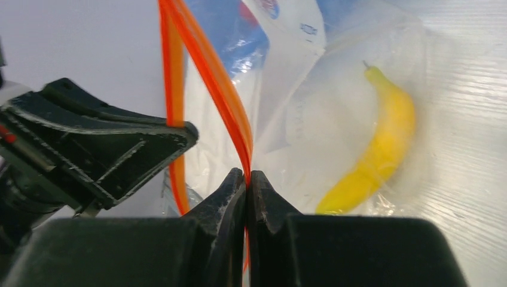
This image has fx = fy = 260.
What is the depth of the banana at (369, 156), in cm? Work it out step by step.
Real span: about 15.7 cm
Opposite edges: (352, 209), (394, 84)
Span in the image = sqrt((394 - 352)^2 + (209 - 84)^2) = 132 px
Depth = focal length * real span / span in the image = 260 * 15.7 / 132 = 30.9 cm
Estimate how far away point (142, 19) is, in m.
0.560
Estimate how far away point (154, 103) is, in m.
0.638
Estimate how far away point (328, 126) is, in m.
0.353
